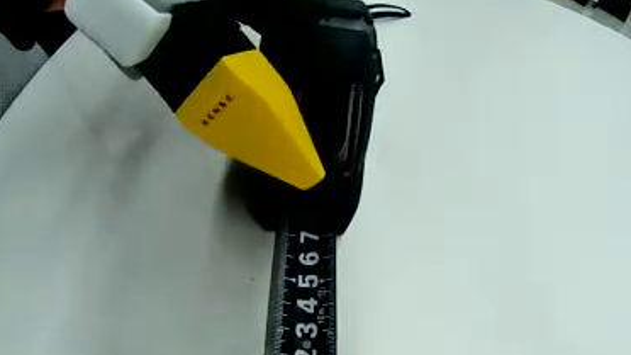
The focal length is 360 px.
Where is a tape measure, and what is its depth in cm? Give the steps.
Location: (302, 321)
Endpoints: (268, 321), (336, 321)
Size in the image = 336 − 268 = 68 px
Physical size ≈ 2.3 cm
Distance from the camera = focal length × physical size ÷ size in the image = 360 × 2.3 ÷ 68 = 12.2 cm
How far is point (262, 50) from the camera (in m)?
0.12
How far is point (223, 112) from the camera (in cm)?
9.7
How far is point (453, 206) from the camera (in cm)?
17.4
